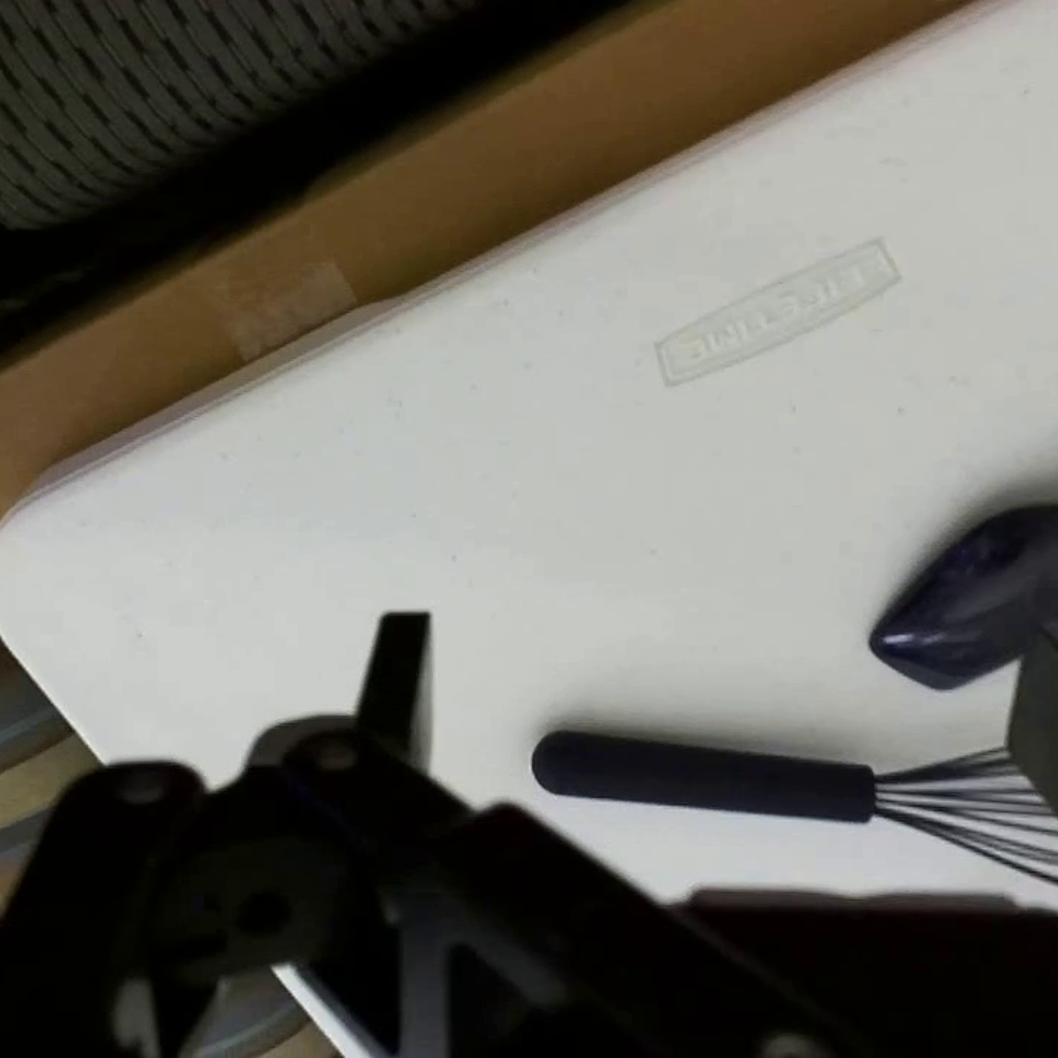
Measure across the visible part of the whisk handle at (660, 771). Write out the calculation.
Real size ≈ 13.0 cm
Endpoints: (532, 760), (874, 792)
Apparent size = √((874 - 532)² + (792 - 760)²) = 343 px
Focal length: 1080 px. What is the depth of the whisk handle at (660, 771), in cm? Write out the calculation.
Distance from the camera = focal length × real size / apparent size = 1080 × 13.0 / 343 = 40.9 cm
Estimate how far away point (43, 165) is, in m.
0.393
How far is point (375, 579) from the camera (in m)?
0.388
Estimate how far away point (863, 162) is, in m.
0.322
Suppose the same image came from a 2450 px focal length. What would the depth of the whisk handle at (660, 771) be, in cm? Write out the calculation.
Distance from the camera = focal length × real size / apparent size = 2450 × 13.0 / 343 = 92.9 cm
